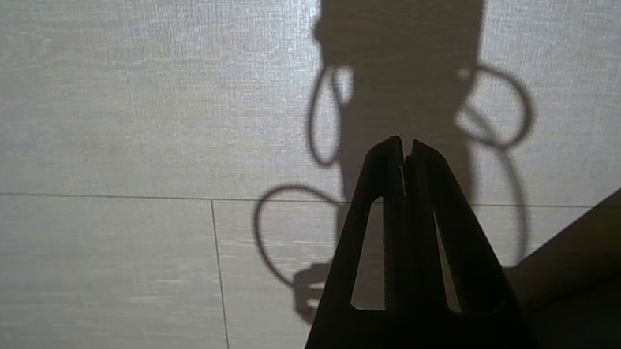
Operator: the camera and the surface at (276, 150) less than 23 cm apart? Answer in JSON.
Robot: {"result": false}
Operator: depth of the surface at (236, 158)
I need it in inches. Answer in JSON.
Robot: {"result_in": 18.4}
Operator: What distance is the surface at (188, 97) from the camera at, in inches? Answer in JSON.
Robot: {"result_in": 17.7}
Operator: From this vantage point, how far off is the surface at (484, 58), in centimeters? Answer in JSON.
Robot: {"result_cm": 41.0}
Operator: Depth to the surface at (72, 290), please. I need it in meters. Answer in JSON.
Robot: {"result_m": 0.544}
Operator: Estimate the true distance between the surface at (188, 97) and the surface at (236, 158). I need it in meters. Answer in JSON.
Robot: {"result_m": 0.066}
